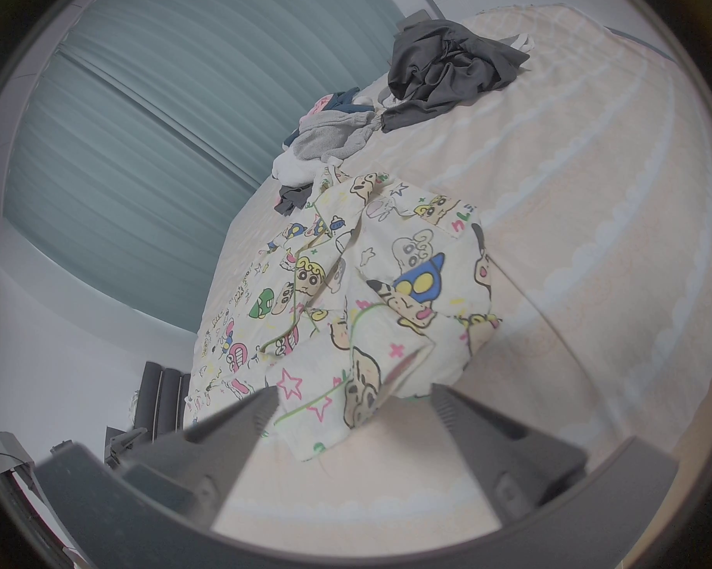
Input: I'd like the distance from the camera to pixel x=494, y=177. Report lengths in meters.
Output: 0.154 meters
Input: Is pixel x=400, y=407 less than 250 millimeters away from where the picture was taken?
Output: Yep
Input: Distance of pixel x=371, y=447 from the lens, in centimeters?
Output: 11.1 centimeters
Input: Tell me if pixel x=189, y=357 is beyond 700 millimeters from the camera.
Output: Yep
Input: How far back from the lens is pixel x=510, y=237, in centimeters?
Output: 12.5 centimeters
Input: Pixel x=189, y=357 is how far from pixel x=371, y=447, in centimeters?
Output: 221.5 centimeters
